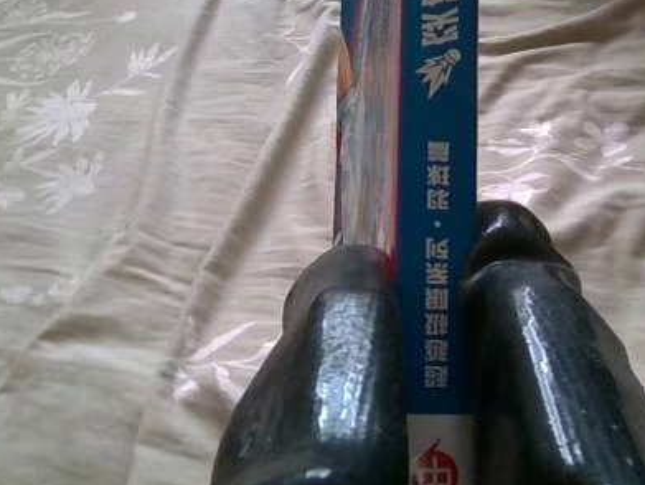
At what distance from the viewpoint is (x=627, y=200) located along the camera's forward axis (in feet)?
1.530

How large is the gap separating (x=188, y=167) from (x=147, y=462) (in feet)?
0.884

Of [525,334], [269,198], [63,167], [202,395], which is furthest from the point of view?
[63,167]

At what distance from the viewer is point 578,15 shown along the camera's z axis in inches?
24.08

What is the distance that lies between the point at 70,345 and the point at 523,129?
38.5cm

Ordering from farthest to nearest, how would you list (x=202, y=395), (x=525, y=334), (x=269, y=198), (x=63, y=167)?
(x=63, y=167), (x=269, y=198), (x=202, y=395), (x=525, y=334)

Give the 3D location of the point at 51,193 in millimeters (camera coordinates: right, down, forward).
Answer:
(-234, -42, 609)

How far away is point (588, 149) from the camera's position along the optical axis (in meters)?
0.510

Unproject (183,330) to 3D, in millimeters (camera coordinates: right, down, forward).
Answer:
(-95, 61, 472)

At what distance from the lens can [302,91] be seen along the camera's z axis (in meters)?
0.627

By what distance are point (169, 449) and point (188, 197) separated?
8.91 inches

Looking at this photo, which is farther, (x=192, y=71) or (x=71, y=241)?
(x=192, y=71)

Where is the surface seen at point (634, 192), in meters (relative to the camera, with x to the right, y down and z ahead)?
(0.232, -0.038, 0.471)

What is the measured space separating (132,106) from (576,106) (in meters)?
0.417

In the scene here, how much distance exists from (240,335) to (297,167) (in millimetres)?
169

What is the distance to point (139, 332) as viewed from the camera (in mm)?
480

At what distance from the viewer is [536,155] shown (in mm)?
515

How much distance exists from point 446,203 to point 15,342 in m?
0.491

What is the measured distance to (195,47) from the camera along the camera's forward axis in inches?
28.07

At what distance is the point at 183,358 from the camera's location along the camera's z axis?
455 millimetres

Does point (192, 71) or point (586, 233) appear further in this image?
point (192, 71)

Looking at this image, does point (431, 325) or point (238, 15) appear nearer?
point (431, 325)

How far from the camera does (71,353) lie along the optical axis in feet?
1.579
